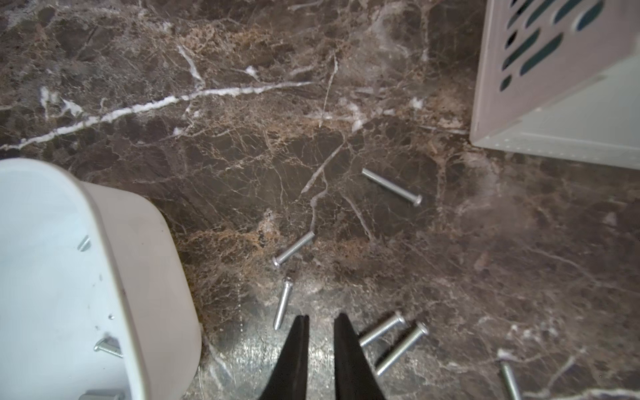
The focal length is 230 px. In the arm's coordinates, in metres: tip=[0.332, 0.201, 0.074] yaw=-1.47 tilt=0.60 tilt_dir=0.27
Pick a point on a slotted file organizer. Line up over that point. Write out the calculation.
Slotted file organizer: pixel (553, 121)
Where the gripper would land: (328, 291)
Offset right in the picture ≈ 0.112 m
Offset up in the picture ≈ 0.089 m
Picture right, in the arm's axes = (cos(yaw), sin(yaw)) = (cos(-1.47), sin(-1.47)) = (0.101, -0.995)
Picture up, in the arm's axes = (-sin(yaw), cos(yaw)) = (0.995, 0.101)
Move = offset right * picture right + offset up * picture up = 0.112 * (0.101, -0.995) + 0.089 * (0.995, 0.101) = (0.100, -0.102) m
Goal = tip + move = (0.332, 0.201) + (0.100, -0.102) = (0.432, 0.099) m
Length of the move = sqrt(0.100^2 + (-0.102)^2) = 0.143 m
Lined up before moving (within 0.02 m)? 0.143 >= 0.02, so no
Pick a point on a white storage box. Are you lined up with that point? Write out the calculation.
White storage box: pixel (52, 277)
Where the gripper would land: (328, 291)
Offset right in the picture ≈ -0.214 m
Offset up in the picture ≈ 0.003 m
Picture right, in the arm's axes = (cos(yaw), sin(yaw)) = (cos(-1.47), sin(-1.47)) = (0.101, -0.995)
Picture up, in the arm's axes = (-sin(yaw), cos(yaw)) = (0.995, 0.101)
Move = offset right * picture right + offset up * picture up = -0.214 * (0.101, -0.995) + 0.003 * (0.995, 0.101) = (-0.019, 0.213) m
Goal = tip + move = (0.332, 0.201) + (-0.019, 0.213) = (0.313, 0.414) m
Length of the move = sqrt((-0.019)^2 + 0.213^2) = 0.214 m
Lined up (within 0.02 m)? 0.214 >= 0.02, so no
